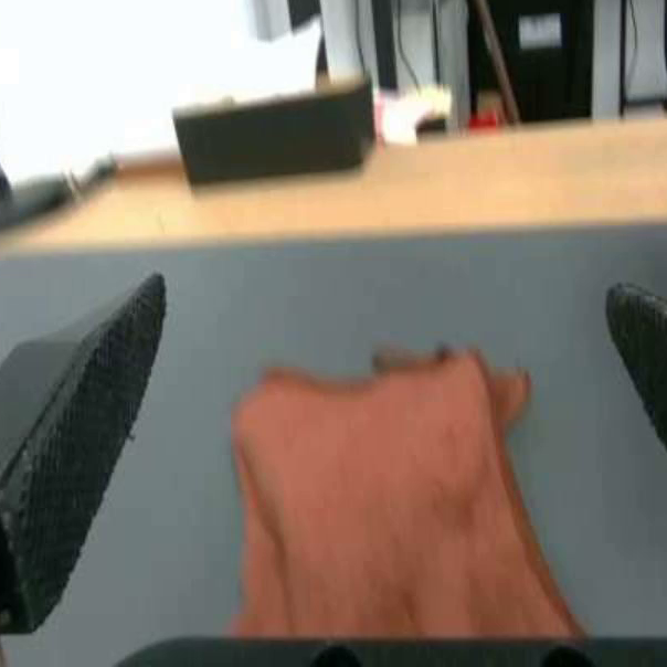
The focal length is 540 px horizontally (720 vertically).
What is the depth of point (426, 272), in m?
0.404
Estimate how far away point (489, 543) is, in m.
0.206
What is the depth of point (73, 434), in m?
0.088
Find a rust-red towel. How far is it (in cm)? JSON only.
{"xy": [390, 530], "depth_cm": 22.2}
